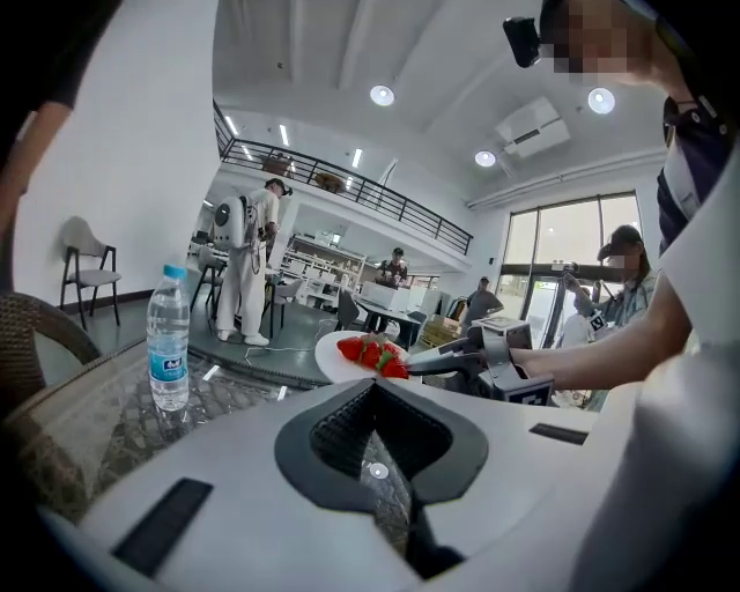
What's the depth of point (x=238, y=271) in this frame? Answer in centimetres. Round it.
The depth is 140 cm.
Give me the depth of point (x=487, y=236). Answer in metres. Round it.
Depth: 4.36 m.
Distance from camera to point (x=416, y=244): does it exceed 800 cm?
no
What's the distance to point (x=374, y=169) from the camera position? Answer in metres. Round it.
Looks like 5.22 m.
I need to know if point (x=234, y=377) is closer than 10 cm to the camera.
no
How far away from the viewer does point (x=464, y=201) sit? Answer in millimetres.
4882 mm.
